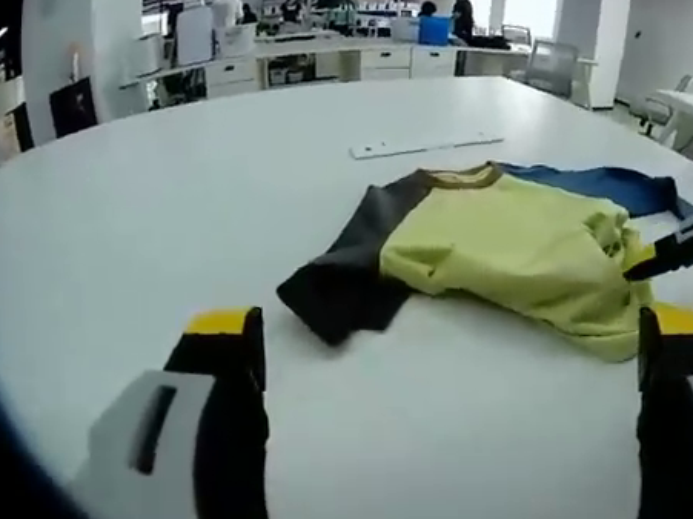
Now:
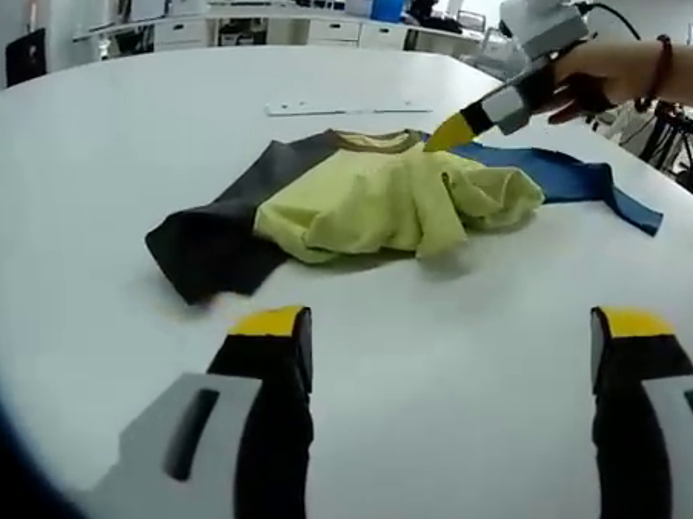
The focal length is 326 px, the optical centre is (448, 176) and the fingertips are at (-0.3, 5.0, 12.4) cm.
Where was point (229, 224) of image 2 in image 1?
[356, 270]
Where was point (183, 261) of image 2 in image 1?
[319, 309]
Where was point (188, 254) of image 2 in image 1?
[322, 301]
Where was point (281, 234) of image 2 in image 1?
[408, 273]
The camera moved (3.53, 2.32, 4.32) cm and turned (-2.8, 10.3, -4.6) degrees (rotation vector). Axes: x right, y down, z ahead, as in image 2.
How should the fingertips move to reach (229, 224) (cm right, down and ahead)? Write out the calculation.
In image 1: (356, 270)
Lens distortion: too large to triangulate
Depth by eye ≈ 20.1 cm
Right of the camera ≈ -16.3 cm
Down from the camera ≈ 3.6 cm
Offset = (right, down, depth) - fingertips = (-16.3, 3.6, 20.1) - (-0.3, 5.0, 12.4) = (-16.0, -1.4, 7.7) cm
Between the fingers? no
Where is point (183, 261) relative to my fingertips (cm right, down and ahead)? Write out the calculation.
In image 1: (319, 309)
Lens distortion: too large to triangulate
Depth by eye ≈ 16.0 cm
Right of the camera ≈ -17.9 cm
Down from the camera ≈ 5.8 cm
Offset = (right, down, depth) - fingertips = (-17.9, 5.8, 16.0) - (-0.3, 5.0, 12.4) = (-17.6, 0.8, 3.6) cm
Between the fingers? no
